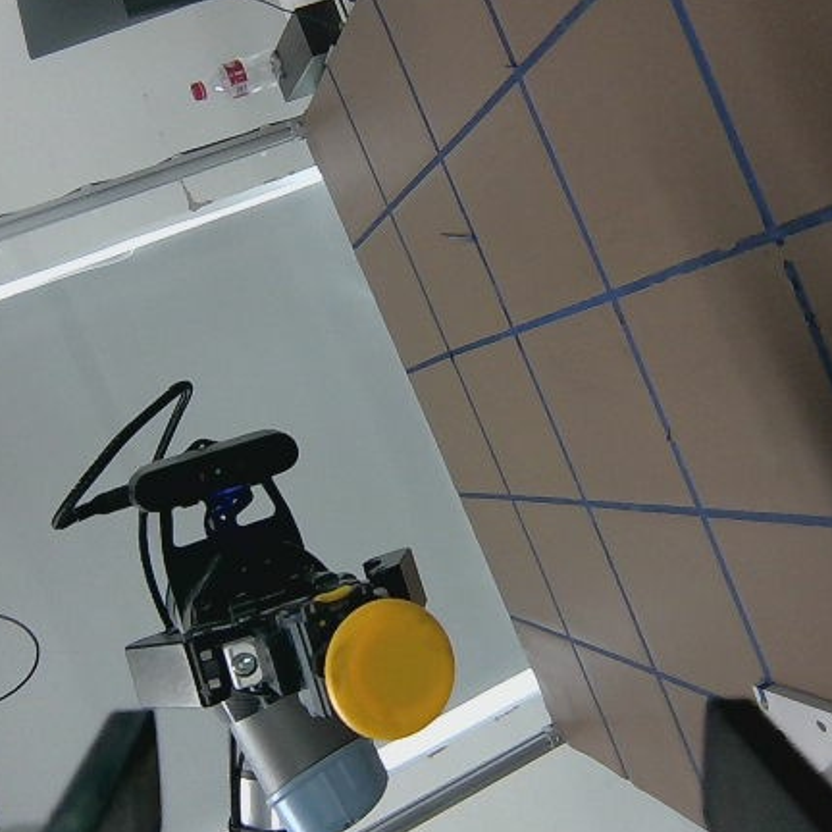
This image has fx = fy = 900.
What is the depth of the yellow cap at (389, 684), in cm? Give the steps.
Real size ≈ 3.7 cm
Edge pixels: (389, 599), (389, 738)
Apparent size = 738 - 599 = 139 px
Depth = focal length · real size / apparent size = 900 · 3.7 / 139 = 24.0 cm
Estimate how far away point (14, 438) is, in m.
2.360
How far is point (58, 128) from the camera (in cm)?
250.3
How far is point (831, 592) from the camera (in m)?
0.764
